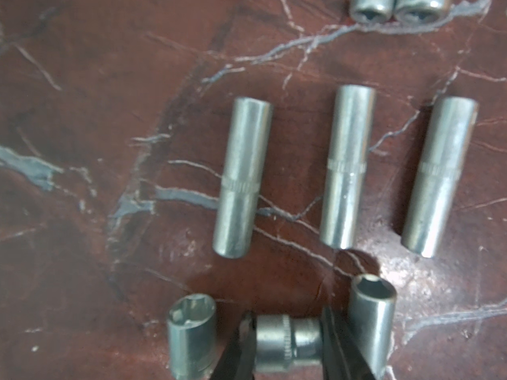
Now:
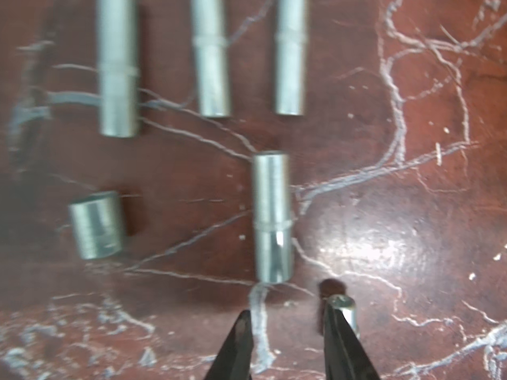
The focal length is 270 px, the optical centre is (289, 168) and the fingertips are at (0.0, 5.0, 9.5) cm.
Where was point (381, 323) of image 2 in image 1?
out of view
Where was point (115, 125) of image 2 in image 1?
[228, 245]
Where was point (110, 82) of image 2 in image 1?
[232, 200]
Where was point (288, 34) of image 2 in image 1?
[439, 169]
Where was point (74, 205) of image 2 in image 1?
[173, 324]
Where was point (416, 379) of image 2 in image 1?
out of view
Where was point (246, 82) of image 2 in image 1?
[372, 201]
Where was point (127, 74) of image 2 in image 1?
[251, 192]
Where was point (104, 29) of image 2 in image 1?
[236, 144]
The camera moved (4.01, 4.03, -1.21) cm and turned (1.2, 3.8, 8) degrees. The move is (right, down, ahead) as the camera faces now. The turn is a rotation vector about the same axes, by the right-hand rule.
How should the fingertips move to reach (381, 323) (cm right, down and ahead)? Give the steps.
In image 1: out of view, so can't triangulate
Estimated depth ≈ 12.9 cm
Right of the camera ≈ 4.4 cm
Down from the camera ≈ 7.0 cm
Offset = (right, down, depth) - fingertips = (4.4, 7.0, 12.9) - (0.0, 5.0, 9.5) = (4.4, 2.0, 3.4) cm
Between the fingers? no
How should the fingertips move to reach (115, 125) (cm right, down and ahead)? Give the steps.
In image 1: (228, 245)
Lens distortion: small
Corrected for the turn = (228, 245) rotated by (-1.2, -3.8, -8) degrees = (221, 262)
Shift in y = 262 - 125 = 137 px
Pixels from centre = 262 - 168 = 94 px
Depth = (focal length * move down - pixels from centre * move ahead) / shift = (270 * 4.03 - 94 * (-1.21)) / 137 = (1088.1 - (-113.74)) / 137 = 1201.84 / 137 = 8.8 cm
Right of the camera = (x - centre x) * depth / focal length = (115 - 289) * 8.8 / 270 = -5.7 cm
Down from the camera = (y - centre y) * depth / focal length = (125 - 168) * 8.8 / 270 = -1.4 cm
Offset = (right, down, depth) - fingertips = (-5.7, -1.4, 8.8) - (0.0, 5.0, 9.5) = (-5.7, -6.4, -0.7) cm
Between the fingers? no
